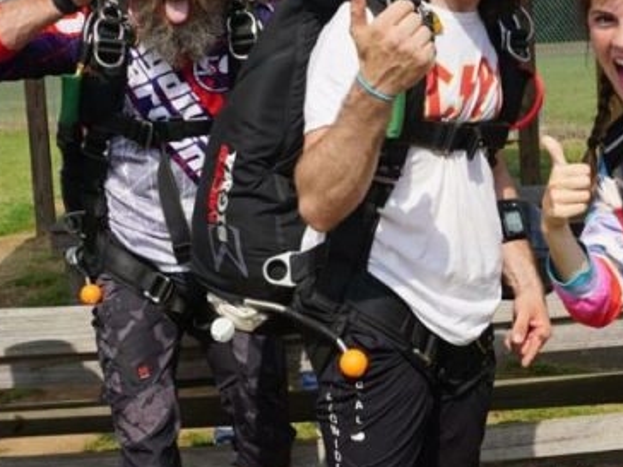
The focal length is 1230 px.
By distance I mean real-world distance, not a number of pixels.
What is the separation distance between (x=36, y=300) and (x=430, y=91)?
24.4 feet

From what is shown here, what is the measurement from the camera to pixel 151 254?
3833 millimetres

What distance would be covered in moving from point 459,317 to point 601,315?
396 millimetres

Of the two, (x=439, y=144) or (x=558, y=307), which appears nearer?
(x=439, y=144)

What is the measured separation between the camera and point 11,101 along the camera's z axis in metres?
38.0

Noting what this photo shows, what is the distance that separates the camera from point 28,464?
16.7 ft

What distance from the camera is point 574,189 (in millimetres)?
2504

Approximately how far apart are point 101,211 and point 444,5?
59.0 inches

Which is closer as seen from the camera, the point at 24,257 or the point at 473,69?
the point at 473,69

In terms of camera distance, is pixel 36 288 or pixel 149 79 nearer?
pixel 149 79

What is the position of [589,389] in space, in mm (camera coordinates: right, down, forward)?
(1249, 698, 5416)

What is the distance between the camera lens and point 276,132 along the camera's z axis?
9.15 ft

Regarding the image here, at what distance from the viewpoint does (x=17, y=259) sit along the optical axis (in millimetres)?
12026

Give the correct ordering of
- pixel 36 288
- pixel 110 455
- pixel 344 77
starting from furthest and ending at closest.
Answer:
pixel 36 288
pixel 110 455
pixel 344 77

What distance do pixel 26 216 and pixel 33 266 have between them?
12.2 ft

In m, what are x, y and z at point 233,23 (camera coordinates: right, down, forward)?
(-0.23, -0.62, 3.76)

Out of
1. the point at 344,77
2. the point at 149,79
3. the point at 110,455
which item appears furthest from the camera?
the point at 110,455

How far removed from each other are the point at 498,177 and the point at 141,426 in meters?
1.33

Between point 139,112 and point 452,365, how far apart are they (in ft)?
4.36

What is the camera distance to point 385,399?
2939mm

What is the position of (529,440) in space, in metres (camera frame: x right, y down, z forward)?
(0.90, 0.86, 5.01)

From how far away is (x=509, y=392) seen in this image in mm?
5511

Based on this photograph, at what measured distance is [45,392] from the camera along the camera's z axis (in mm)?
7659
